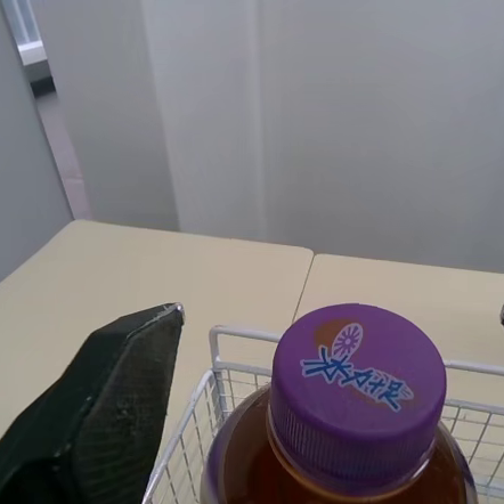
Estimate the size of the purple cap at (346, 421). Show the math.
Actual span ~ 3.0 cm
Edge pixels: (328, 487), (379, 307)
Span in pixels = sqrt((379 - 328)**2 + (487 - 307)**2) = 187 px
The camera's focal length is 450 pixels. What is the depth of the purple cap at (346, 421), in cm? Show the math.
Distance from the camera = focal length * actual span / span in pixels = 450 * 3.0 / 187 = 7.2 cm
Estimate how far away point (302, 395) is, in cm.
6.6
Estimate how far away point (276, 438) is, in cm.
7.4
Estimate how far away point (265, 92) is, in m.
0.93
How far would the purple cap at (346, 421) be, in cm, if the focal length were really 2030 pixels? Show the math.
Distance from the camera = focal length * actual span / span in pixels = 2030 * 3.0 / 187 = 32.6 cm
